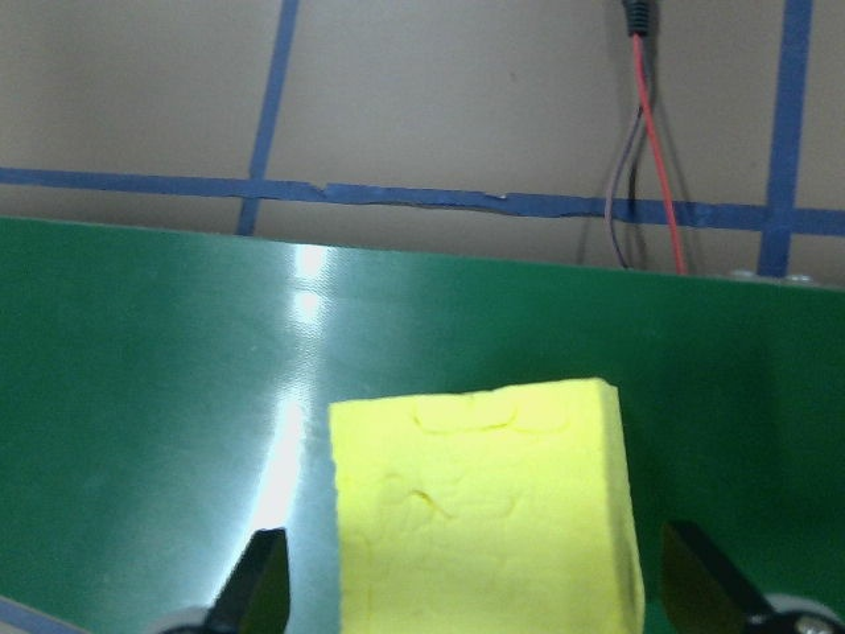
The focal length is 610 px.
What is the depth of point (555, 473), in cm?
13.6
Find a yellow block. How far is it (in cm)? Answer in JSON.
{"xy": [482, 509], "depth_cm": 13.9}
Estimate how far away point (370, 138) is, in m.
0.291
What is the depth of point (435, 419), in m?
0.145
